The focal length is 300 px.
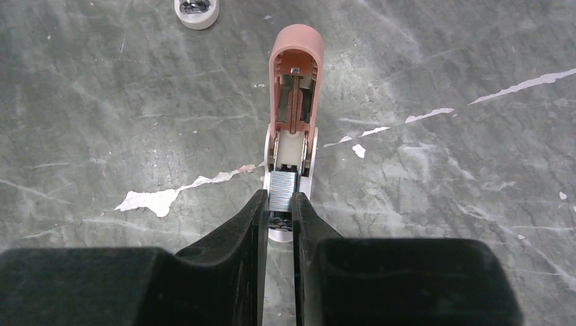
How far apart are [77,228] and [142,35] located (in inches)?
5.09

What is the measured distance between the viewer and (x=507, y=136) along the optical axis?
17.7 cm

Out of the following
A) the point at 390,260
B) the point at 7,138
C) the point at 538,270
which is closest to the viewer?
the point at 390,260

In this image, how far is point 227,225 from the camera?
0.097m

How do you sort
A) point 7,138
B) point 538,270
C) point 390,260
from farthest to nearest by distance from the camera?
1. point 7,138
2. point 538,270
3. point 390,260

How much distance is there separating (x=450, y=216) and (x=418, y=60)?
98 mm

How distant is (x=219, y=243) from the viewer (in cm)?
8.1

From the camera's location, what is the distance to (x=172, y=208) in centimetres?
17.7

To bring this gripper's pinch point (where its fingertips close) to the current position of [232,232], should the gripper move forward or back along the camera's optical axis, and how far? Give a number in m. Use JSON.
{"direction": "back", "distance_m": 0.059}

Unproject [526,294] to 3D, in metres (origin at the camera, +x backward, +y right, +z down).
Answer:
(-0.165, 0.132, 0.075)

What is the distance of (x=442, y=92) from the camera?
0.598 ft

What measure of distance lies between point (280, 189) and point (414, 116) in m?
0.096

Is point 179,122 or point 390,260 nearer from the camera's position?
point 390,260

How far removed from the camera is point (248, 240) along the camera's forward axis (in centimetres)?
8.4

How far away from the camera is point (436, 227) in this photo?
6.75 inches

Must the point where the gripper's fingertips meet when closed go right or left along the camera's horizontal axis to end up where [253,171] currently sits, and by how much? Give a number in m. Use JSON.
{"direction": "left", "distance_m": 0.019}

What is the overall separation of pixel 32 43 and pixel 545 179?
0.337 m

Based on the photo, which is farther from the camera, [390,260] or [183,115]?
[183,115]

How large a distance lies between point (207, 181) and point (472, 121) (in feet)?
0.544

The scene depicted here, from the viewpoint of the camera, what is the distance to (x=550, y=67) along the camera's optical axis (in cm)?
18.2

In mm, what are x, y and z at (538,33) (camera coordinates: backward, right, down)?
(-186, 156, -81)

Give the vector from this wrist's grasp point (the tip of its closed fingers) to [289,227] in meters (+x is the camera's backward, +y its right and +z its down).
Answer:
(-0.004, 0.004, 0.015)

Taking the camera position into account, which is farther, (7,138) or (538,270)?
(7,138)

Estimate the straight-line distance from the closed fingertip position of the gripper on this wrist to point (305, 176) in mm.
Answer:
19

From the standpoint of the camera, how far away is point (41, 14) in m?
0.198

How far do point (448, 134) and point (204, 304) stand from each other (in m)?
0.173

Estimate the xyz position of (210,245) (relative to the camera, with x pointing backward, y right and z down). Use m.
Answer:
(-0.079, -0.022, 0.023)
